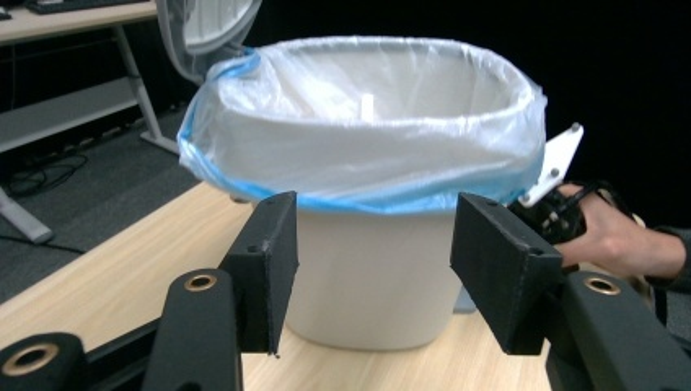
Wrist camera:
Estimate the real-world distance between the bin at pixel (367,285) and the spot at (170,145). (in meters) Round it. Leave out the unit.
2.0
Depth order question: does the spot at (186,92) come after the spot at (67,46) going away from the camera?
Yes.
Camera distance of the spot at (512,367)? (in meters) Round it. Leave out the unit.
0.3
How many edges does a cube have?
A cube has 12 edges.
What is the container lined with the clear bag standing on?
It is standing on a light wood tabletop.
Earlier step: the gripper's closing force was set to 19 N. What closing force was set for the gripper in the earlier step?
The closing force was set to 19 N.
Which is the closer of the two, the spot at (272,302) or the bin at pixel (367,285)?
spot at (272,302)
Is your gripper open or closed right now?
It is open.
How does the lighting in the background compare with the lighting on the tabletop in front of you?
The background is much darker, while the tabletop is well lit.
